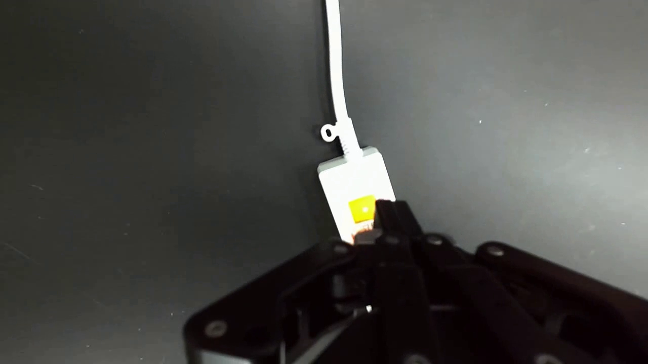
Question: Estimate the camera's range to point column 315, row 68. Report lengths in mm. Just the number.
Answer: 293

Question: Measure how far the strip located at column 349, row 178 and the bright yellow switch located at column 362, row 209 are from each other. Report lengths in mm. Just the number.
Answer: 27

Question: Need depth of the bright yellow switch located at column 362, row 209 from the camera. Report lengths in mm. Just the number.
Answer: 288

Question: How far is point column 68, row 255 from where the picture was taken? Report lengths in mm. Just the number.
Answer: 319

Question: How far is point column 184, row 91 from me, looking through this camera? Report lengths in mm. Just the number.
Answer: 293

Question: How far into the scene is point column 220, row 66, counting from the camera? Report lengths in mm. Just the number.
Answer: 290

